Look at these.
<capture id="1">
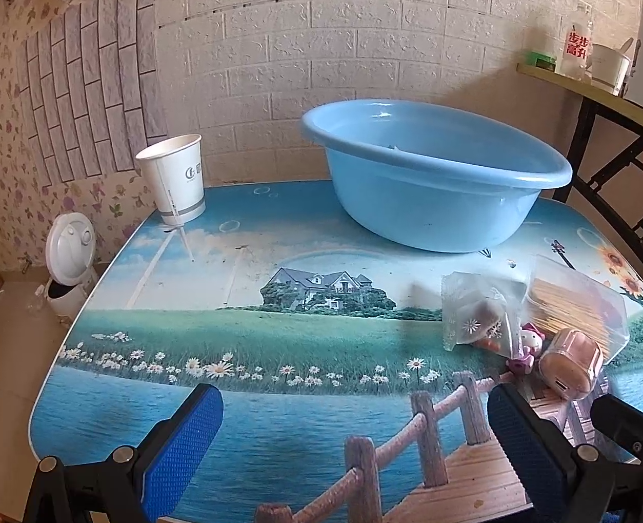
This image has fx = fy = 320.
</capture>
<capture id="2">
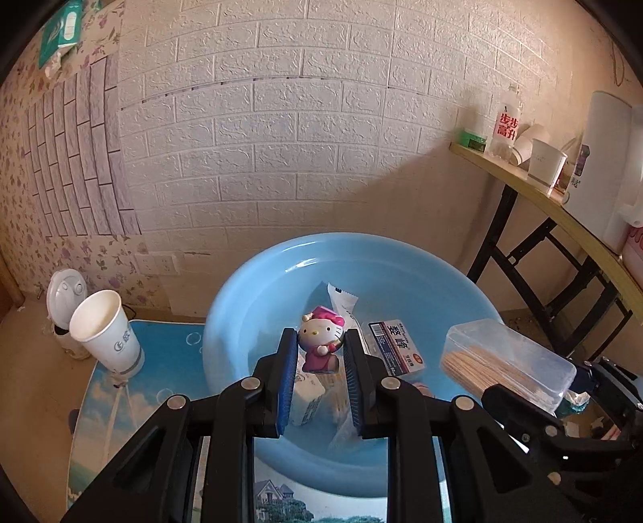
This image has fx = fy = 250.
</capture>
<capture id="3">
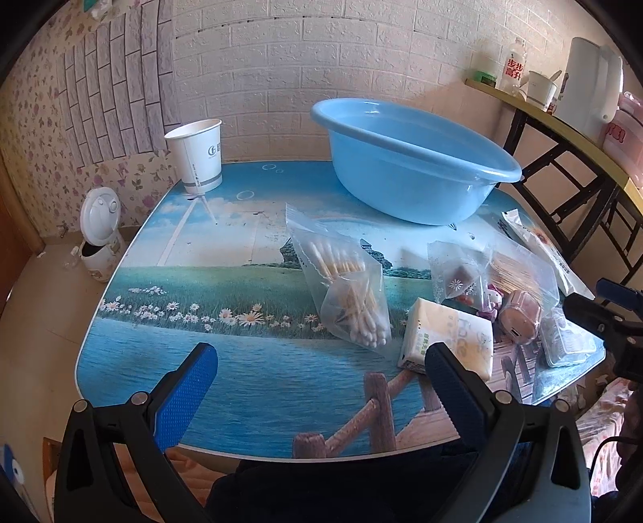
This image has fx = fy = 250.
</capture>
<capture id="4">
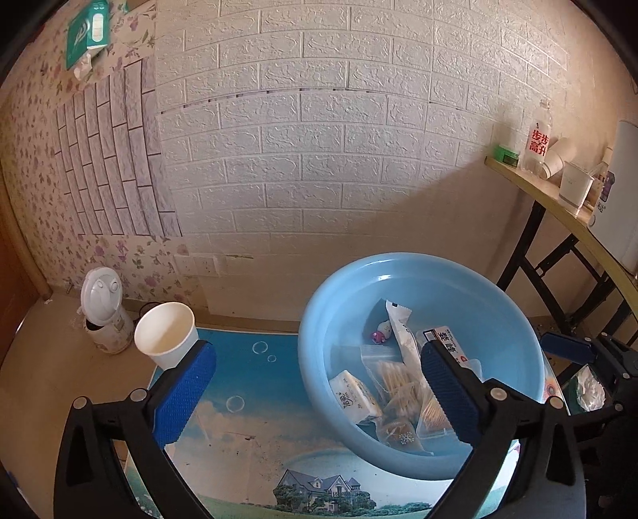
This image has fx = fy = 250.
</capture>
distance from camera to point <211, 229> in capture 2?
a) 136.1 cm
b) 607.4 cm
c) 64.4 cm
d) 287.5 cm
c) 64.4 cm
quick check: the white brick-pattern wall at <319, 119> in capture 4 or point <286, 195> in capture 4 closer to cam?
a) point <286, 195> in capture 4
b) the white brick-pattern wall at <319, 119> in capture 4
b) the white brick-pattern wall at <319, 119> in capture 4
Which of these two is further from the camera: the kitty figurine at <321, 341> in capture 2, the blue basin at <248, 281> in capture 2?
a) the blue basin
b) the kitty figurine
a) the blue basin
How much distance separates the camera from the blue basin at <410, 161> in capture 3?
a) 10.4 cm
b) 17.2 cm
b) 17.2 cm
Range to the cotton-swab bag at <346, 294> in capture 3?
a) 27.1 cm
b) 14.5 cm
b) 14.5 cm
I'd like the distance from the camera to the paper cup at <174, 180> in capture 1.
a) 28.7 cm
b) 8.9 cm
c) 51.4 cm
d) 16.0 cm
a) 28.7 cm
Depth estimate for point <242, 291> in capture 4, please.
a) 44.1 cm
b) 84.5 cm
b) 84.5 cm
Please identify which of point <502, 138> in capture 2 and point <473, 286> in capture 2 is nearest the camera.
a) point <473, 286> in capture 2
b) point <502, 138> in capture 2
a) point <473, 286> in capture 2
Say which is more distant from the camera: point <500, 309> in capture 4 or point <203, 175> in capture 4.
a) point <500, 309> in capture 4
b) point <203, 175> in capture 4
b) point <203, 175> in capture 4
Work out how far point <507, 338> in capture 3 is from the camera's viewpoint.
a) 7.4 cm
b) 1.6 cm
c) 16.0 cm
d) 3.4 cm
c) 16.0 cm
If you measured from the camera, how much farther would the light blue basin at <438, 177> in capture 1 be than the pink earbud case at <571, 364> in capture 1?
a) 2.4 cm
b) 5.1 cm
b) 5.1 cm
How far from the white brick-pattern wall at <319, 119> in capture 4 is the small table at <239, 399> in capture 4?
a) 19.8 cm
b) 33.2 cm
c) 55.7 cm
c) 55.7 cm
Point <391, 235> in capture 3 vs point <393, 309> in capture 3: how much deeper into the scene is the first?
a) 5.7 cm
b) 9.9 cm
a) 5.7 cm
